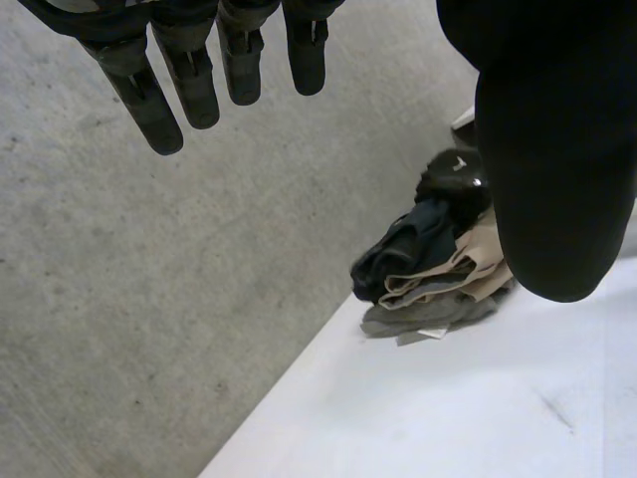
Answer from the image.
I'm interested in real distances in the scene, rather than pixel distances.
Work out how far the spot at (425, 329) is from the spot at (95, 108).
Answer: 655 millimeters.
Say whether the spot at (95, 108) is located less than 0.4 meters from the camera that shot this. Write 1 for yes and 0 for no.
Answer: 0
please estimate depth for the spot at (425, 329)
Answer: 574 millimeters.
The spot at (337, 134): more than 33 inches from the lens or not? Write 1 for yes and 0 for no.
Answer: 1
